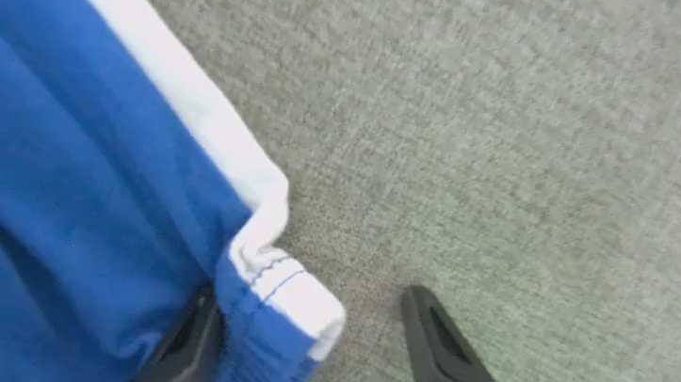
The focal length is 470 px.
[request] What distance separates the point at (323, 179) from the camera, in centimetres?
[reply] Roughly 9.2 centimetres.
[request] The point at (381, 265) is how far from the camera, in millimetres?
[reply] Roughly 94 millimetres.
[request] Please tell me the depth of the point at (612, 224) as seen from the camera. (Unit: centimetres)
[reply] Roughly 10.6 centimetres.
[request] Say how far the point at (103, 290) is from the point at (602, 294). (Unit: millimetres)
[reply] Roughly 106 millimetres.
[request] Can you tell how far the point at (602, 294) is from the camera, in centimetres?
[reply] Roughly 10.5 centimetres.
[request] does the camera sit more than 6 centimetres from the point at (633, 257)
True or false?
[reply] True.
